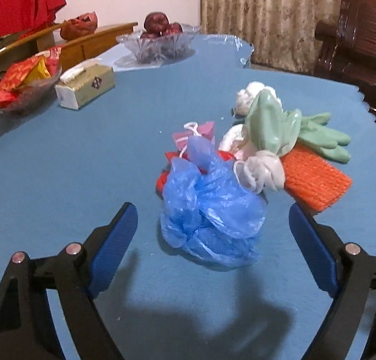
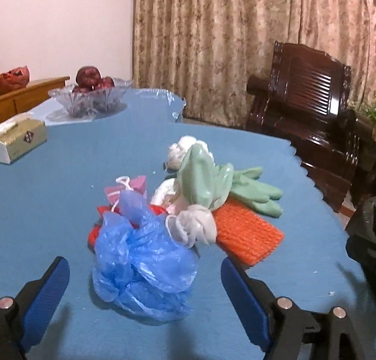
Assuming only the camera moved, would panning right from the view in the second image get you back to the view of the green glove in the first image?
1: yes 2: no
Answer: 2
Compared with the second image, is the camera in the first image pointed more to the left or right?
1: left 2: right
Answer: 1
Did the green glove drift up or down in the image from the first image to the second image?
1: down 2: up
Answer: 1
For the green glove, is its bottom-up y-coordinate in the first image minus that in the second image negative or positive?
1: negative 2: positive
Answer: 2
